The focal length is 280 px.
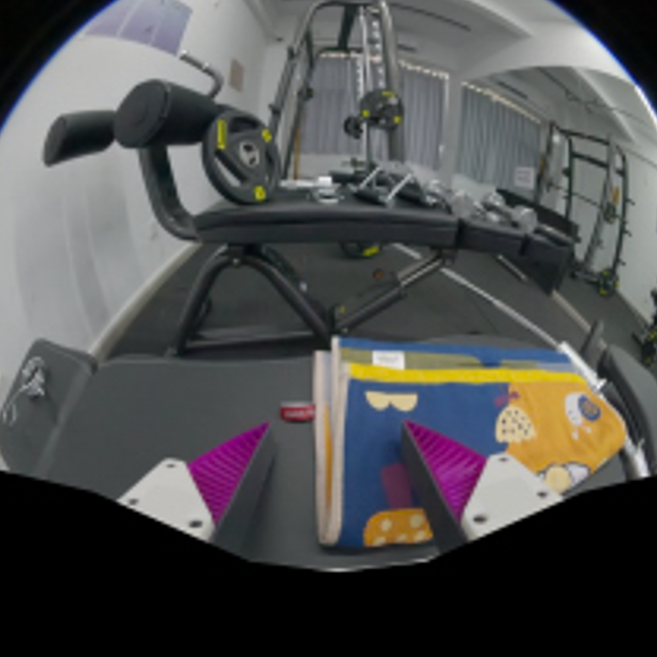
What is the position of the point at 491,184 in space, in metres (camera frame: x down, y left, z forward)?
(-2.704, -3.053, 4.018)

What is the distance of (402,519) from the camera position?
0.457ft

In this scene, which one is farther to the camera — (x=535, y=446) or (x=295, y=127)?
(x=295, y=127)

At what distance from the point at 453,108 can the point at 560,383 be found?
5.049 metres

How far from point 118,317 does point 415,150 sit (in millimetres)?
4689

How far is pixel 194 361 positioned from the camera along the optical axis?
0.268 meters

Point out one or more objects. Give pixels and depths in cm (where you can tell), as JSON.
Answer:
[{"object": "towel", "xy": [427, 421]}, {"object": "barbell rack", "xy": [396, 71]}, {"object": "black weight bench", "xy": [333, 238], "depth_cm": 59.6}]

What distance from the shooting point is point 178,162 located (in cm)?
135.7

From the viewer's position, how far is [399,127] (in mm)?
1599

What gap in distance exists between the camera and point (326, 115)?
333.8cm

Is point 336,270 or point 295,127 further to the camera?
point 295,127

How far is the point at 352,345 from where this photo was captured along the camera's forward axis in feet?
0.939

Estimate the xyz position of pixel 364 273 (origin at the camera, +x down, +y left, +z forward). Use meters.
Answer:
(-0.350, -0.229, 1.718)

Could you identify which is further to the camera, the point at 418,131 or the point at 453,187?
the point at 453,187

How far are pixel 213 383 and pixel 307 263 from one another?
1609 millimetres

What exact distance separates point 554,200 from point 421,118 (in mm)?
3088

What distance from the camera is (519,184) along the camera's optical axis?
208.2cm

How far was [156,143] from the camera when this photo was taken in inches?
13.09
